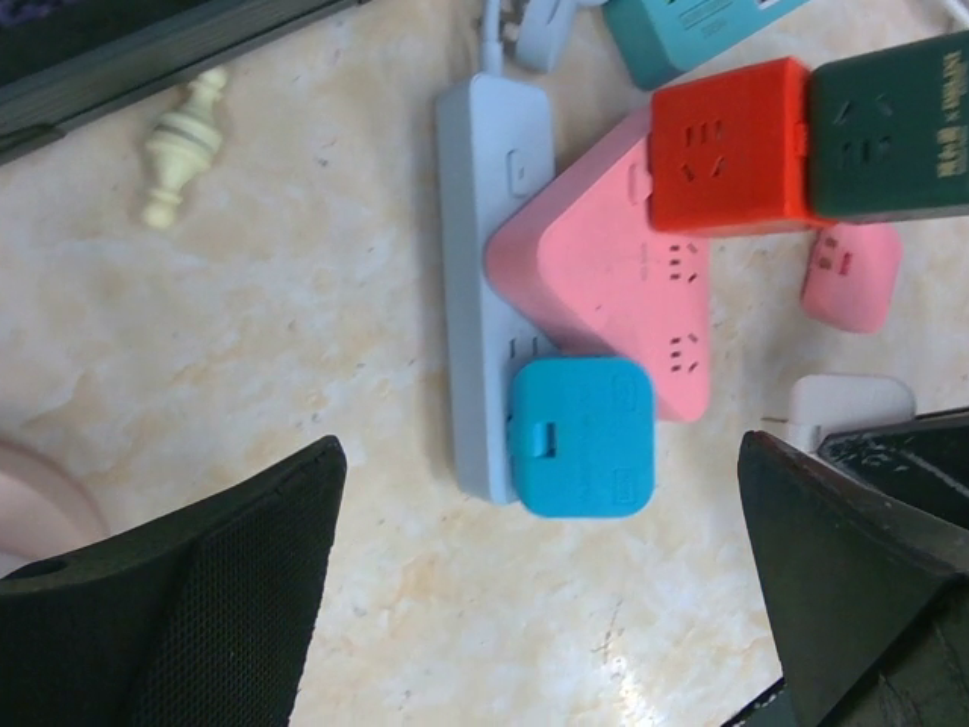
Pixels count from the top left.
If you swept your eyes up from the bottom edge of the picture, which of the pink adapter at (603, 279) or the white power strip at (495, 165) would you come to first?
The pink adapter
If rows were numbered upward starting from the bottom edge, which of the pink adapter or the white power strip would be in a lower-numbered row?
The pink adapter
